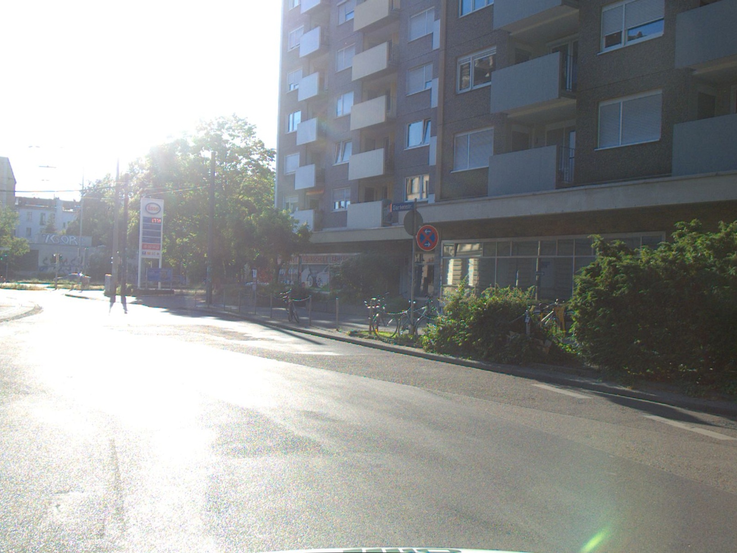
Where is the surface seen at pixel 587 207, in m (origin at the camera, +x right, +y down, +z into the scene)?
(6.15, -1.86, 20.92)

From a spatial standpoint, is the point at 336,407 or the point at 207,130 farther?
the point at 207,130

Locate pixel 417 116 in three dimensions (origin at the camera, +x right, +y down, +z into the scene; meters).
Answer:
(2.59, -8.02, 39.22)

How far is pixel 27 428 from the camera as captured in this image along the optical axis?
24.5 feet

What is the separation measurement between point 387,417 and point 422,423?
17.1 inches

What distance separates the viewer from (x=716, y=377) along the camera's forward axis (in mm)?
10884

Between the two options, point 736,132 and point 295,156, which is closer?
point 736,132

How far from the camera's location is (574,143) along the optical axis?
23518 mm

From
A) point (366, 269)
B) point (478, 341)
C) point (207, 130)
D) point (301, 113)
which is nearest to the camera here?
point (478, 341)

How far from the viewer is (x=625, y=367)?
12.0 metres

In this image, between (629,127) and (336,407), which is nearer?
(336,407)

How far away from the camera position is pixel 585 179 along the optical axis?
901 inches

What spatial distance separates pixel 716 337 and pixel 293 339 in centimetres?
1101

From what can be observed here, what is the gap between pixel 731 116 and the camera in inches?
720

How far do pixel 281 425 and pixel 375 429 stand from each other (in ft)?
3.21

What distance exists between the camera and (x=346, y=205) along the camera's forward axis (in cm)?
4534

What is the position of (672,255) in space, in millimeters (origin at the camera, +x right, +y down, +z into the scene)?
(5173, -334, 12708)

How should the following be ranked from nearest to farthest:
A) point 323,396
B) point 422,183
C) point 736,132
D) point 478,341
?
point 323,396, point 478,341, point 736,132, point 422,183

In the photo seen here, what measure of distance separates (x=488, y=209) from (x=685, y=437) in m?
17.0

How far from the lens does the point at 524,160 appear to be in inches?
945

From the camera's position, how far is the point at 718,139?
18.5 meters

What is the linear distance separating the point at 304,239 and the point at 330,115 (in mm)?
8340

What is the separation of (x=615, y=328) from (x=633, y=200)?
861 centimetres
